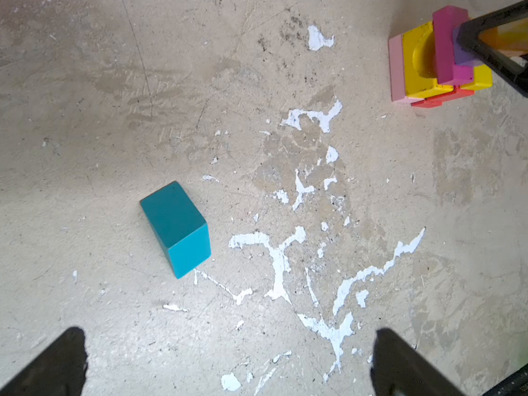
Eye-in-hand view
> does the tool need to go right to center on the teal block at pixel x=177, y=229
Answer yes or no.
no
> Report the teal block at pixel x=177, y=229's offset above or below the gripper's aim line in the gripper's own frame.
down by 3.1 centimetres
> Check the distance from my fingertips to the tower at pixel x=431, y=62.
roughly 30.6 centimetres
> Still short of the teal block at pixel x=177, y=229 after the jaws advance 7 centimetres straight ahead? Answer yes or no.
yes
